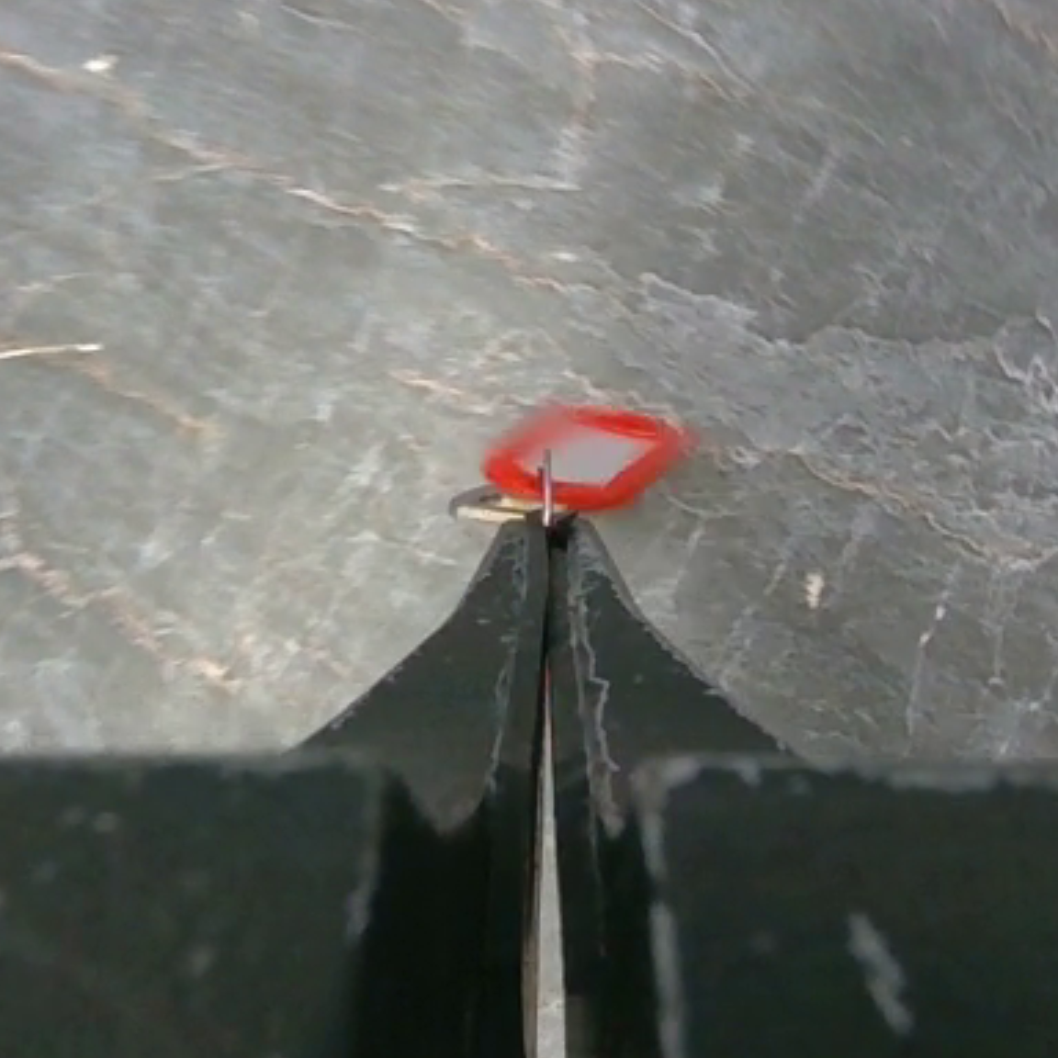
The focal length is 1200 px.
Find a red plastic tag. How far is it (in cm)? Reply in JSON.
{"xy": [613, 447], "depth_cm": 20.4}
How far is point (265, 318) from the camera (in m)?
0.221
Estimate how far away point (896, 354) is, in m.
0.199
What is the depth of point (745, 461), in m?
0.202
